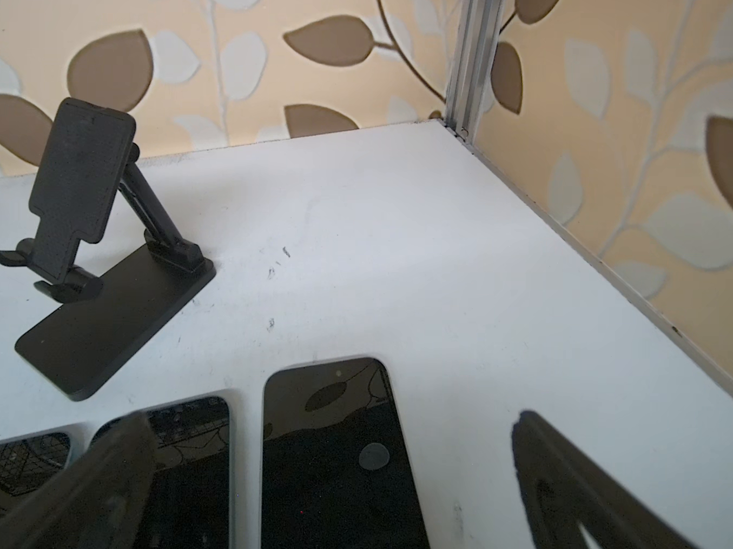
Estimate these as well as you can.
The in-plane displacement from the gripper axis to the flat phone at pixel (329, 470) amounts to 0.001 m left and 0.087 m down.
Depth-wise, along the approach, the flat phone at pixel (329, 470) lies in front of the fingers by 0.043 m.
